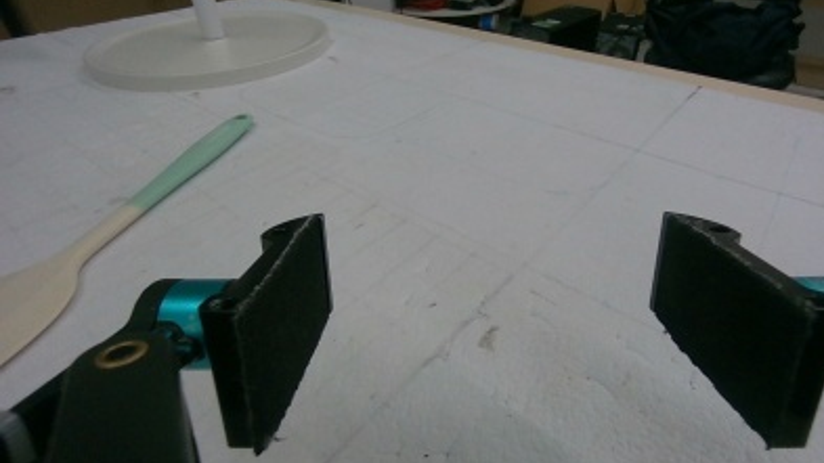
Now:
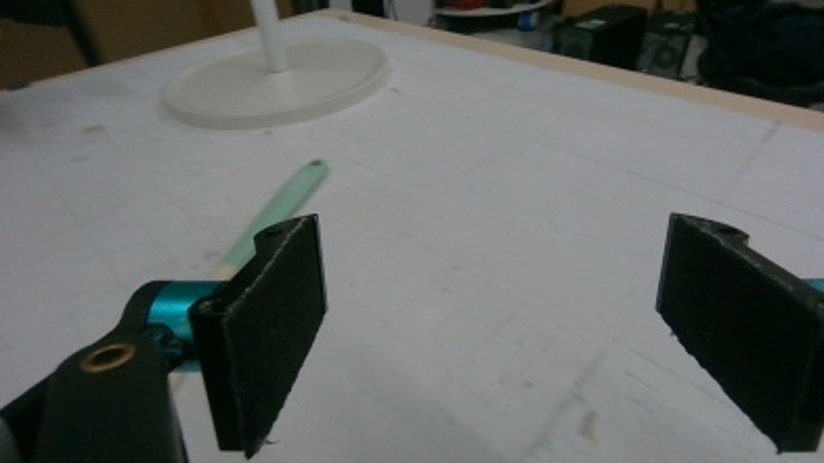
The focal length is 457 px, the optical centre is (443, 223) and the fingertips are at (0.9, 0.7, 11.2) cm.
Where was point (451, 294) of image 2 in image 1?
[366, 229]
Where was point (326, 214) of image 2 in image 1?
[246, 163]
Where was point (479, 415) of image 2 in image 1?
[380, 333]
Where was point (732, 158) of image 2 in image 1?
[654, 114]
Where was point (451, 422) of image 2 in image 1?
[352, 339]
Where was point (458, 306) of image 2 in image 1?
[371, 240]
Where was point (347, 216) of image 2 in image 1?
[268, 165]
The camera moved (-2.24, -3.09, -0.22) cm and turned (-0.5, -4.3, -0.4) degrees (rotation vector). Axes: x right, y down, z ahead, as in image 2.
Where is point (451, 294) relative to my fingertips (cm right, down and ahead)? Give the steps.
In image 1: (366, 229)
Lens distortion: small
Without the rotation = (366, 229) rotated by (0.5, 4.3, 0.4) degrees = (401, 225)
Shift in y = 225 - 294 = -69 px
Pixels from centre = 225 - 223 = 2 px
Depth = (focal length · move down - pixels from centre · move ahead) / shift = (457 · (-3.09) - 2 · (-0.22)) / (-69) = (-1412.13 - (-0.44)) / (-69) = -1411.69 / (-69) = 20.5 cm
Right of the camera = (x - centre x) · depth / focal length = (451 - 443) · 20.5 / 457 = 0.4 cm
Down from the camera = (y - centre y) · depth / focal length = (294 - 223) · 20.5 / 457 = 3.2 cm
From the fingertips = (right, down, depth) - fingertips = (0.4, 3.2, 20.5) - (0.9, 0.7, 11.2) = (-0.5, 2.5, 9.3) cm
Between the fingers? no
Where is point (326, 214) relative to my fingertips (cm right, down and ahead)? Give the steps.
In image 1: (246, 163)
Lens distortion: small
Without the rotation = (246, 163) rotated by (0.5, 4.3, 0.4) degrees = (286, 159)
Shift in y = 159 - 214 = -55 px
Pixels from centre = 159 - 223 = -64 px
Depth = (focal length · move down - pixels from centre · move ahead) / shift = (457 · (-3.09) - (-64) · (-0.22)) / (-55) = (-1412.13 - 14.08) / (-55) = -1426.21 / (-55) = 25.9 cm
Right of the camera = (x - centre x) · depth / focal length = (326 - 443) · 25.9 / 457 = -6.6 cm
Down from the camera = (y - centre y) · depth / focal length = (214 - 223) · 25.9 / 457 = -0.5 cm
From the fingertips = (right, down, depth) - fingertips = (-6.6, -0.5, 25.9) - (0.9, 0.7, 11.2) = (-7.5, -1.2, 14.7) cm
Between the fingers? no
